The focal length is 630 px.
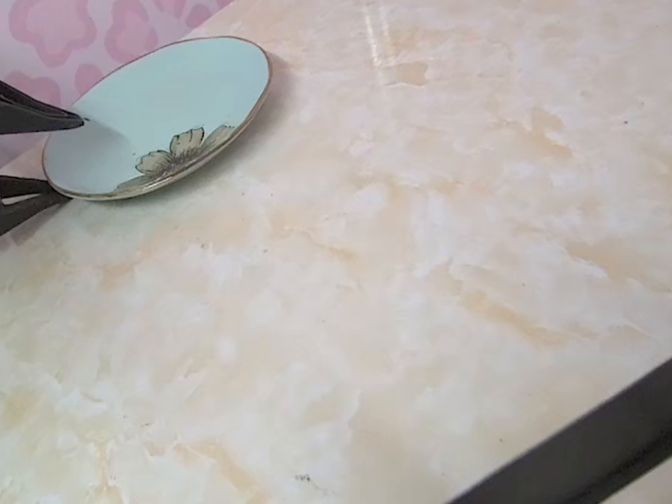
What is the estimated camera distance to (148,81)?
564 millimetres

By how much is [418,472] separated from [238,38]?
17.20 inches

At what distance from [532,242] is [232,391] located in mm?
169

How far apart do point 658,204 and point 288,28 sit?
348 millimetres

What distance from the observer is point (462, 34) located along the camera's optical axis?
0.49m

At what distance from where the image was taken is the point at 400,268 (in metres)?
0.35

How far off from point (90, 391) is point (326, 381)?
0.14 m

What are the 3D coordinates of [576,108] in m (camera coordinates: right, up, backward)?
(0.138, 0.079, -0.406)

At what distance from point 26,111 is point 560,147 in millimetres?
340

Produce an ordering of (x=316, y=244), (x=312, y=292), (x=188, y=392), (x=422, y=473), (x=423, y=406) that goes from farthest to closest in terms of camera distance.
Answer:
(x=316, y=244)
(x=312, y=292)
(x=188, y=392)
(x=423, y=406)
(x=422, y=473)

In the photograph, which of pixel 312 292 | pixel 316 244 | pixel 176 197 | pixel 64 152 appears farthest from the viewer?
pixel 64 152

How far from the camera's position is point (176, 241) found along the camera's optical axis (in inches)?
16.23

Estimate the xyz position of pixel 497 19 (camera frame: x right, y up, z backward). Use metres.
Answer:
(0.114, 0.160, -0.493)

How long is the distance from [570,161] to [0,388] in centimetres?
35.5

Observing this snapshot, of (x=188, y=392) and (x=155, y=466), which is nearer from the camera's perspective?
(x=155, y=466)

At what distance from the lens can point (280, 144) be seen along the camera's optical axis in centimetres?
45.8

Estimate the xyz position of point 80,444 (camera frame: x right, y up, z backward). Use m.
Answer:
(-0.137, -0.096, -0.320)

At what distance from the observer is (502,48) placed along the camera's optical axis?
1.531ft

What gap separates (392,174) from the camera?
0.41m

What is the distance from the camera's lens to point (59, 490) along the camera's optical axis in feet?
1.00

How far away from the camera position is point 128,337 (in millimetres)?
364

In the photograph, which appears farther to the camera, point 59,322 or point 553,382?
point 59,322

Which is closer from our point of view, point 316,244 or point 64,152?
point 316,244
